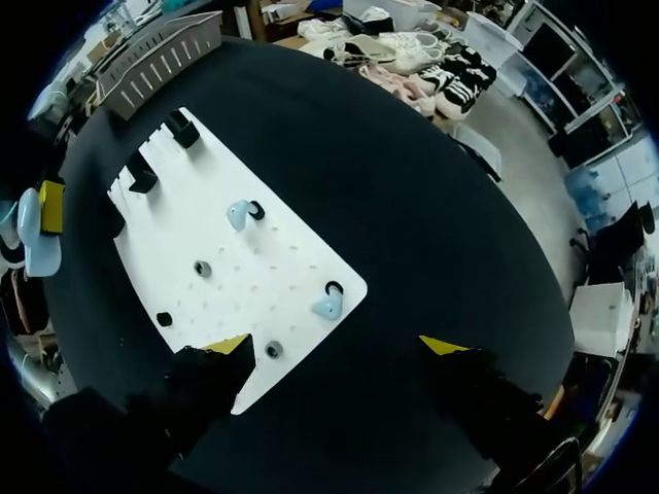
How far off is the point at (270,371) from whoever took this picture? Close to 0.141 m.
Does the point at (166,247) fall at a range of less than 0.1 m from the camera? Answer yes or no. No.
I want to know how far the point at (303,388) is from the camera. 0.145 m.
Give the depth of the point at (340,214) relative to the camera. It's about 0.166 m away.
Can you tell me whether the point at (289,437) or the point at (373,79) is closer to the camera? The point at (289,437), I think.
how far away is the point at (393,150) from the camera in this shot Approximately 0.178 m.
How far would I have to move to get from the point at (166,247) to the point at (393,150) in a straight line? Around 0.222 m.
